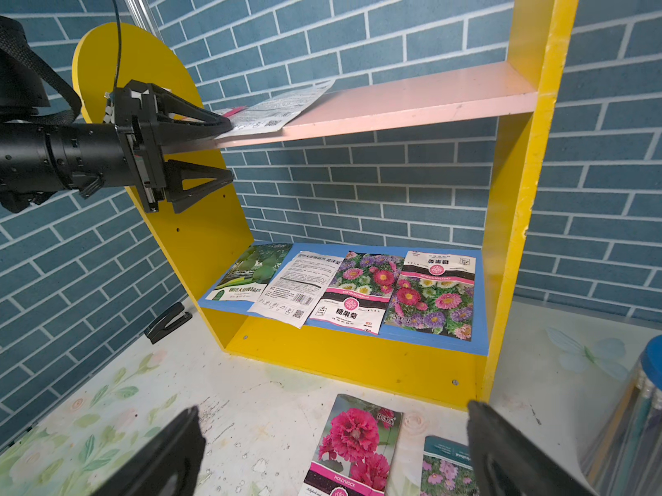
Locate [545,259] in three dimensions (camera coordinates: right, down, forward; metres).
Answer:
(0.411, 0.021, 0.540)

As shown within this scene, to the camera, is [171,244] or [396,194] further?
[396,194]

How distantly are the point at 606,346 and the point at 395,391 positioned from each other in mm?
360

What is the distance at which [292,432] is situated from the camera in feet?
1.46

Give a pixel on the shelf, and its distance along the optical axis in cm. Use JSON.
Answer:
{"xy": [528, 171], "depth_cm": 22.7}

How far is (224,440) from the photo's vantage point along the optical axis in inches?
17.82

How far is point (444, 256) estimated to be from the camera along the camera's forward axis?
496 mm

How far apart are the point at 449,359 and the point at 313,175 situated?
0.48 metres

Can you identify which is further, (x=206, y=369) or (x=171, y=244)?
(x=206, y=369)

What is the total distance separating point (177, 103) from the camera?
0.925ft

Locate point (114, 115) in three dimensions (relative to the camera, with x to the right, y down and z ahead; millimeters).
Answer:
(-196, -111, 253)

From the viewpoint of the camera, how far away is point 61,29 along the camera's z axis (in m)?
0.57

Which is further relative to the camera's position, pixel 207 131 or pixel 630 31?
pixel 630 31

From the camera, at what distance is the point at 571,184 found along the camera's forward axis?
0.46 m

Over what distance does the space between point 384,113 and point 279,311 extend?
1.071ft

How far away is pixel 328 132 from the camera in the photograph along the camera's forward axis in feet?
0.87

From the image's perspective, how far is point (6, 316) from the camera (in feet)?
1.79

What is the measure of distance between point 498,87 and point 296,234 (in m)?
0.67
